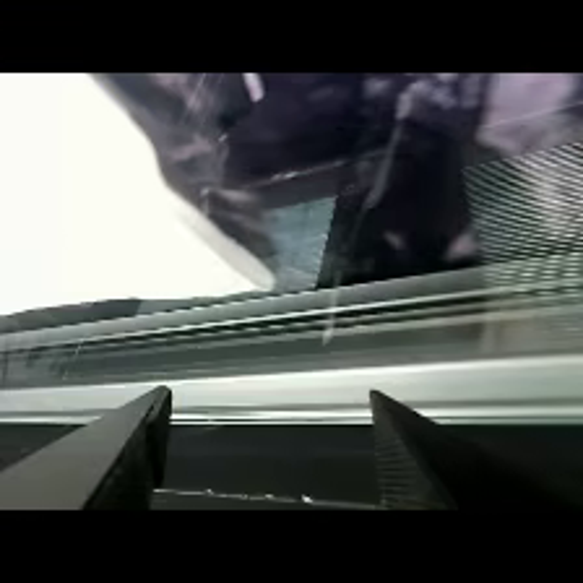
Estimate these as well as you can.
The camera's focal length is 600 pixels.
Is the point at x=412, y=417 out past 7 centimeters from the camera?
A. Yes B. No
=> A. Yes
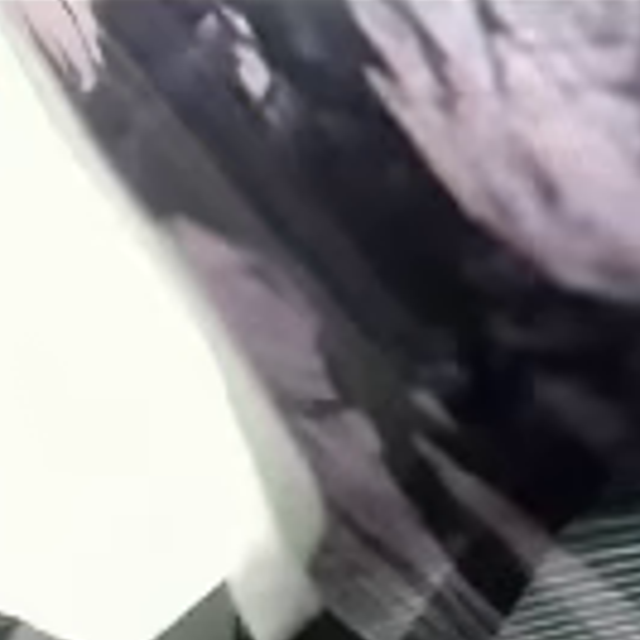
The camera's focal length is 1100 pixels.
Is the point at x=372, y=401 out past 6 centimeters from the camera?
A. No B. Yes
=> B. Yes
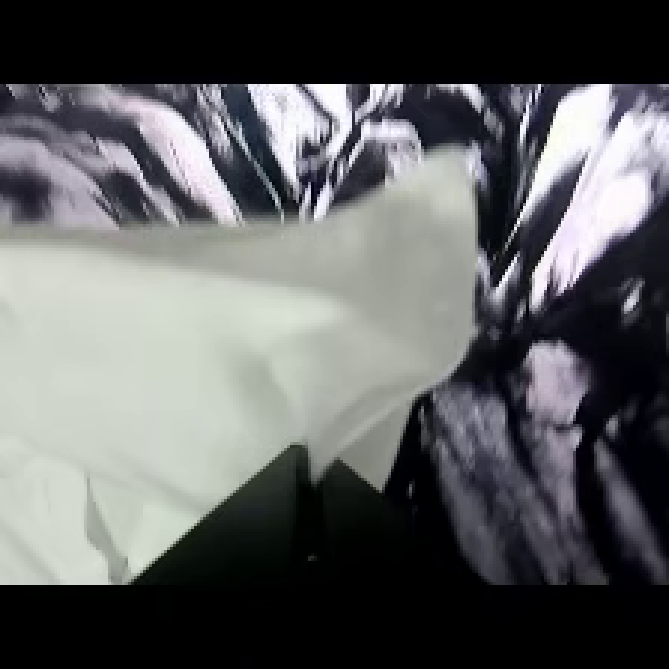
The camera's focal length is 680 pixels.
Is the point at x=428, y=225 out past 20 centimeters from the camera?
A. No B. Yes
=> B. Yes
